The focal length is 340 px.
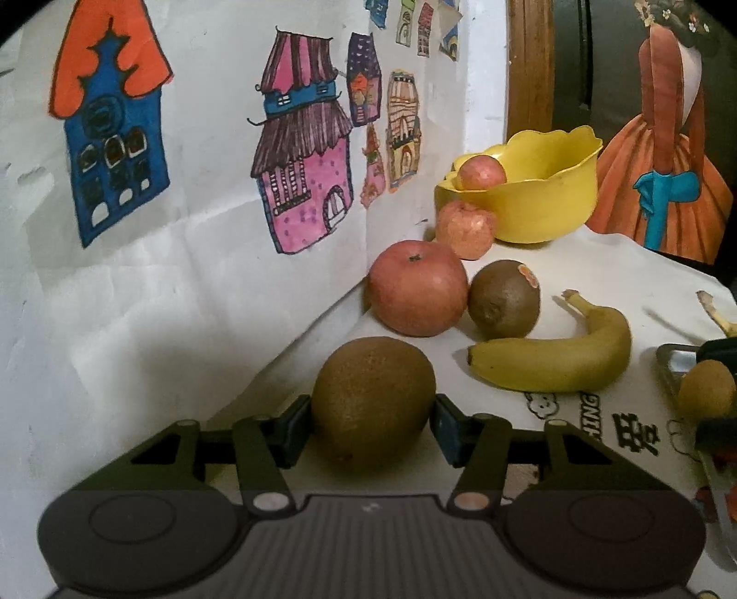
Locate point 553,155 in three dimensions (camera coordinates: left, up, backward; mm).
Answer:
(-256, 230, -391)

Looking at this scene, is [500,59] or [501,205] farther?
[500,59]

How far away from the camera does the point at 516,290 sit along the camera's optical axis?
7.96 inches

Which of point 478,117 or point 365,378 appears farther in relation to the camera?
point 478,117

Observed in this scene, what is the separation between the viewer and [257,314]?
0.458ft

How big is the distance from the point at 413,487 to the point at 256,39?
0.667 feet

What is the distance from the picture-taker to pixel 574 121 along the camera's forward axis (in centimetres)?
57.0

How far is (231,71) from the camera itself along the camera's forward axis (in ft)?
0.31

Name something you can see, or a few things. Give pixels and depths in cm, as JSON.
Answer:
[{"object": "stickered kiwi", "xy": [505, 300], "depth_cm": 20.2}, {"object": "banana", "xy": [553, 364], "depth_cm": 17.8}, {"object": "small apple", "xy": [465, 228], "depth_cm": 31.7}, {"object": "big red apple", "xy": [417, 288], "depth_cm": 20.7}, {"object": "large brown kiwi", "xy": [373, 396], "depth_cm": 13.2}, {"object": "yellow bowl", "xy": [544, 208], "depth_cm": 31.3}]

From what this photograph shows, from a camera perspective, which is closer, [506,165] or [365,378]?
[365,378]

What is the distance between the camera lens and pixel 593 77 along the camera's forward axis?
494 mm

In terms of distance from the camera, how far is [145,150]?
79mm

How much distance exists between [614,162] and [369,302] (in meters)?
0.76

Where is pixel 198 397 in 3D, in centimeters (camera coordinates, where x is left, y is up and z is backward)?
(6.3, -2.9, -11.2)

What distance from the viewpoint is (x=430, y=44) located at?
26.0cm

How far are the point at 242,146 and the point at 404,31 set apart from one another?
20.4 centimetres

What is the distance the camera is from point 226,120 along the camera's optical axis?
0.339 ft

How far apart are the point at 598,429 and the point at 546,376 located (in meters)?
0.05
